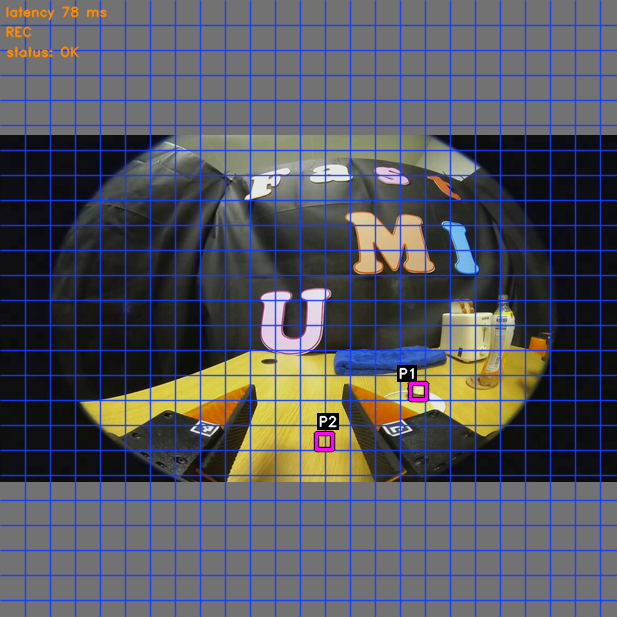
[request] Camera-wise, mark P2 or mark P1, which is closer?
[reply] Mark P2
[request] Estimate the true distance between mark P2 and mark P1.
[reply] 20.1cm
